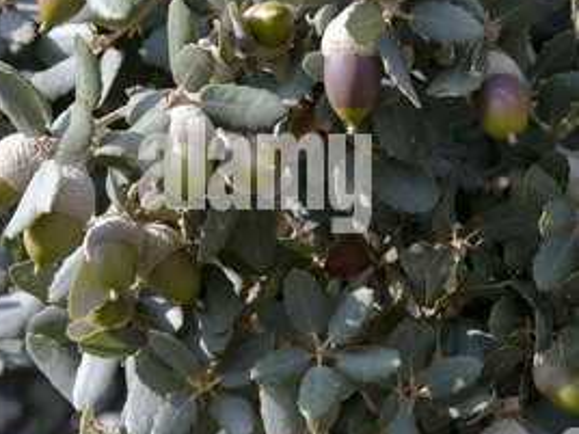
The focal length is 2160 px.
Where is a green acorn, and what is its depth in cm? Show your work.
Position in the image: (348, 72)
Opposite edges: (338, 16), (359, 124)
Size in the image = sqrt((359 - 338)**2 + (124 - 16)**2) = 110 px
True size ~ 2.9 cm
Depth = focal length * true size / size in the image = 2160 * 2.9 / 110 = 56.9 cm
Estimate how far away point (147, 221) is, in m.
0.581
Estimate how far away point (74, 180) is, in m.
0.558
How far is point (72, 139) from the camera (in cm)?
56.0
